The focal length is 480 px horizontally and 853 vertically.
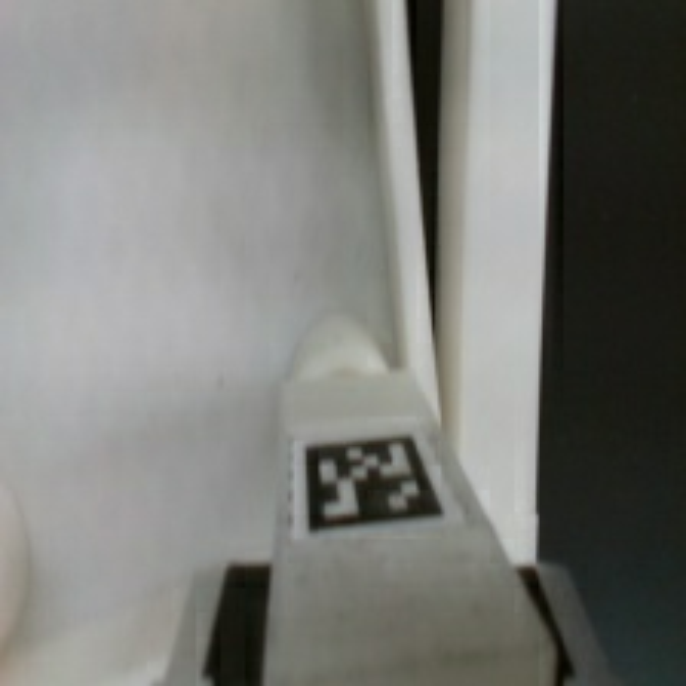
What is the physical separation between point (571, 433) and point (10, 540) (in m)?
0.172

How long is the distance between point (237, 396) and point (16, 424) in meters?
0.064

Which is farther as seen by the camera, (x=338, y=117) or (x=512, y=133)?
(x=338, y=117)

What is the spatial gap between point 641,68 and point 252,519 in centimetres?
13.9

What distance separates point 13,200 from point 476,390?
5.10 inches

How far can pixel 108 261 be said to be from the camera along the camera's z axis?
13.8 cm

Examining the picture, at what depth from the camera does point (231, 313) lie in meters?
0.142

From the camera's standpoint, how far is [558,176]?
145mm

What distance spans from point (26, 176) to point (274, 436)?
80 mm

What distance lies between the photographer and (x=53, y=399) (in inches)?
5.59

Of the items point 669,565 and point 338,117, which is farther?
point 669,565

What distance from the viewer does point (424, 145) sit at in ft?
0.463

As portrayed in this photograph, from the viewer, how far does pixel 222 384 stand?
144mm

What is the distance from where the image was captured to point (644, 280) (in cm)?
15.0

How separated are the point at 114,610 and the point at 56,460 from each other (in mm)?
31

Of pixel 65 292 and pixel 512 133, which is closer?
pixel 512 133

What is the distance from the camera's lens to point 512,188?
0.380 ft

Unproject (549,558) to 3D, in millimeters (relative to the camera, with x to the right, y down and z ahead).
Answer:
(65, 40, 157)

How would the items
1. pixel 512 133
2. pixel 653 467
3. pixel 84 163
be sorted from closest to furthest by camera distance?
pixel 512 133 < pixel 84 163 < pixel 653 467

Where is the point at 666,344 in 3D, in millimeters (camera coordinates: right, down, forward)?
(100, 1, 153)

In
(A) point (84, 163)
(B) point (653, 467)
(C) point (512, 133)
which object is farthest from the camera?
(B) point (653, 467)

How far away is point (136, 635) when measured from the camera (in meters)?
0.150

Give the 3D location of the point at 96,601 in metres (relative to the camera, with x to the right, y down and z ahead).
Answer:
(-0.077, 0.046, 0.149)
